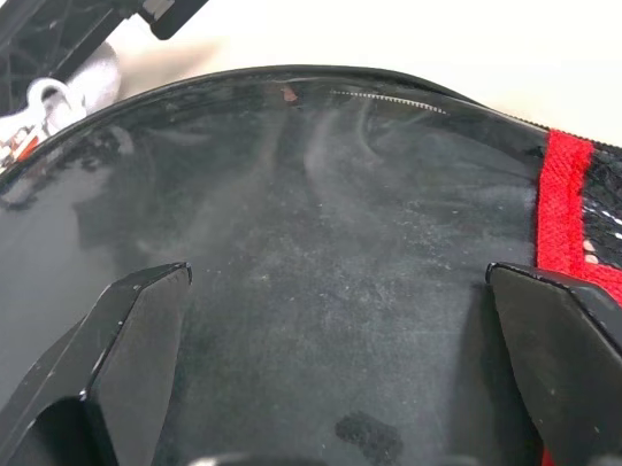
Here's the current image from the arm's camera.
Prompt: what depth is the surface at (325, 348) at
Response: 10.0 cm

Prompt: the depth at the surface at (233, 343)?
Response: 10.2 cm

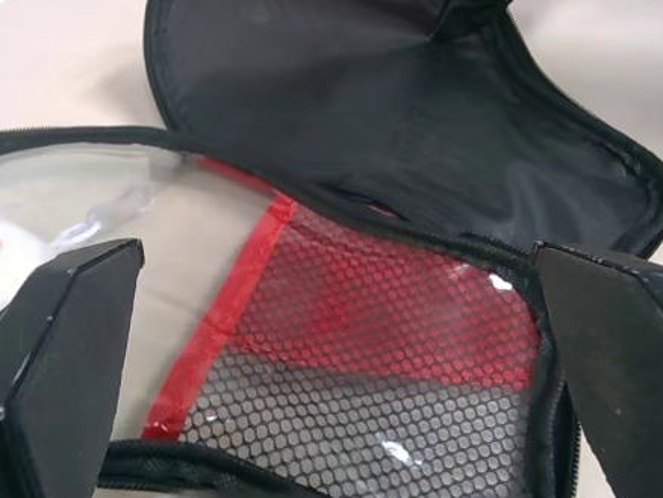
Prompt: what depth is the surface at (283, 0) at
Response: 30.5 cm

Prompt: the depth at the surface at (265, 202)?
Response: 26.2 cm

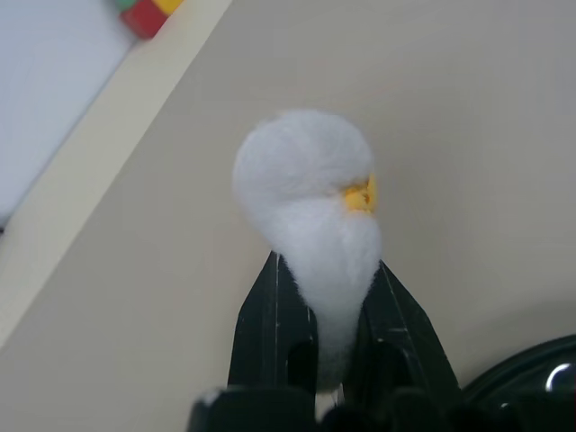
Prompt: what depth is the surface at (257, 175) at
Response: 7.6 cm

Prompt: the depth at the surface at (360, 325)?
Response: 6.5 cm

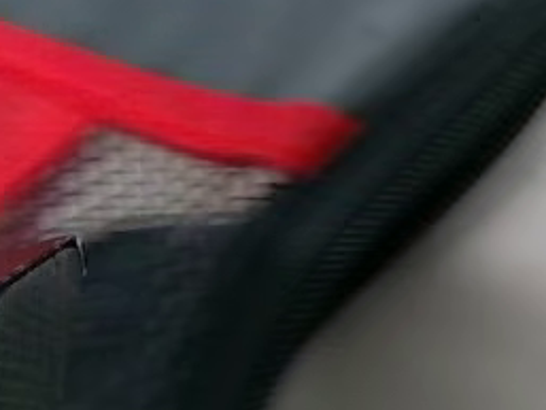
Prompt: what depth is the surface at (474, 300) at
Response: 13.7 cm

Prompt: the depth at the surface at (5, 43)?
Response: 15.9 cm

